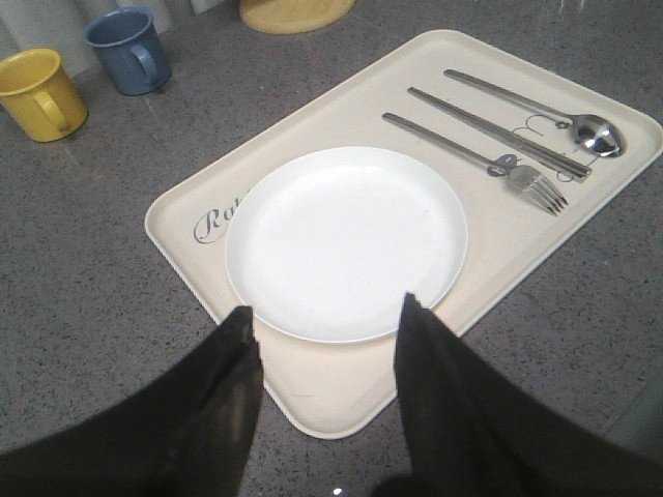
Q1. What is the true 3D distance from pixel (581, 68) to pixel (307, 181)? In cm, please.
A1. ~29.0 cm

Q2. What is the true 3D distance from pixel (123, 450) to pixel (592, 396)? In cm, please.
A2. ~31.1 cm

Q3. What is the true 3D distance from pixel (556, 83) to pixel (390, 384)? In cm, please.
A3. ~32.9 cm

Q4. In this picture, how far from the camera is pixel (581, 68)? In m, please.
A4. ~0.493 m

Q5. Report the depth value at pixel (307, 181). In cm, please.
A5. ~44.1 cm

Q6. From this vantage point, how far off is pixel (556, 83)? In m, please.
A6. ~0.479 m

